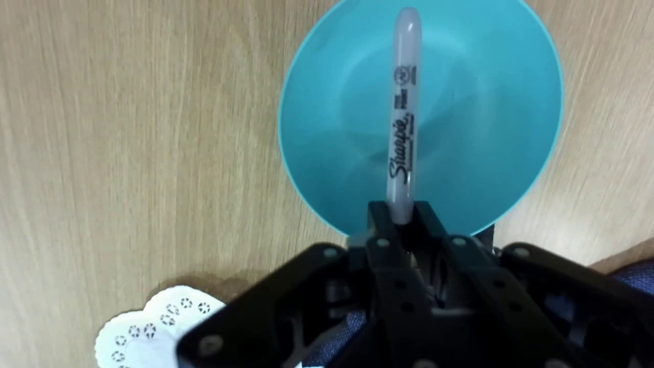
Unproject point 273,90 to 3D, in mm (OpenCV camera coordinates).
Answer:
(-43, -73, 287)

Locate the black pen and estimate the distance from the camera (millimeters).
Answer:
(402,117), 146 millimeters

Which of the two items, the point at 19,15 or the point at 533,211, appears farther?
the point at 533,211

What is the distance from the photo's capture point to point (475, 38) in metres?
0.271

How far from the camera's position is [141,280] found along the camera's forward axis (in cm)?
34.3

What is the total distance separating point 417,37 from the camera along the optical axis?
0.141 m

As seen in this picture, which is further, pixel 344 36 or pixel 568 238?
pixel 568 238

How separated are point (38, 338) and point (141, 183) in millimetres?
202

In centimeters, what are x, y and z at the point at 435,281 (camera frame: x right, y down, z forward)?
(3.8, 3.5, 13.5)

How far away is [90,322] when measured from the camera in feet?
1.171

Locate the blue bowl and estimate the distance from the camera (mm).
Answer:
[322, 168], 281 mm

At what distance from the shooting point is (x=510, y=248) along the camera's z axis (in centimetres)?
12.3

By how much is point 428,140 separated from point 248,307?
24.3 centimetres

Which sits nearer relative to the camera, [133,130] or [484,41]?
[484,41]

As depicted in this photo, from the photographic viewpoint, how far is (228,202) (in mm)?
320

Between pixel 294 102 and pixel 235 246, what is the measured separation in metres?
0.157

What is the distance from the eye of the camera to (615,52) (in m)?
0.298

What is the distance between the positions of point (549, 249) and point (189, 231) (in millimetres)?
334

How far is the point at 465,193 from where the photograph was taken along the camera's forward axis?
287 millimetres
